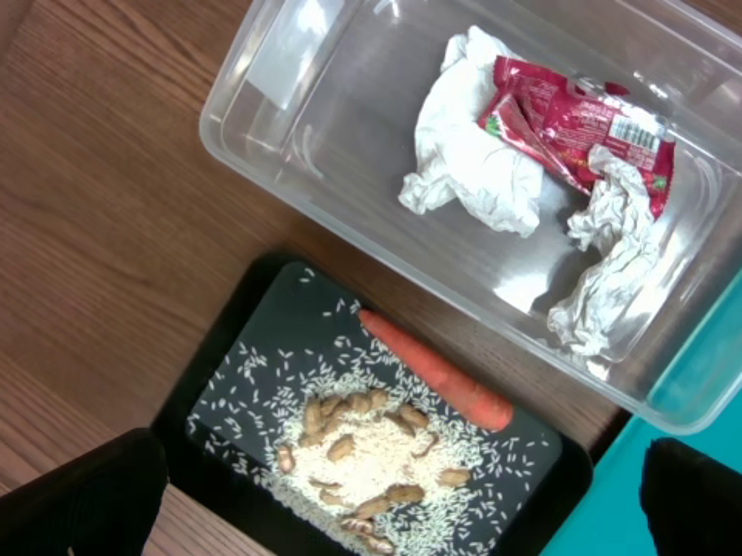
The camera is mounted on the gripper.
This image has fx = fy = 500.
> What's the remaining forward stroke to the black tray at pixel (243, 334) in centimeters?
24.9 cm
> What's the remaining forward stroke to the red wrapper at pixel (574, 125) in centimeters?
25.2 cm
> What's the remaining forward stroke to the carrot at pixel (435, 379) in centimeters?
21.1 cm
> How far apart sideways are the gripper tips and the black tray at pixel (243, 334), and in what direction in centimeters?
12.1 cm left
> Looking through the gripper camera, what's the vertical distance between the gripper's aim line and the red wrapper at pixel (574, 125) in centimeters?
2.1 cm up
> How far to the side of the end effector does the carrot at pixel (435, 379) lie in centimeters?
2.1 cm right
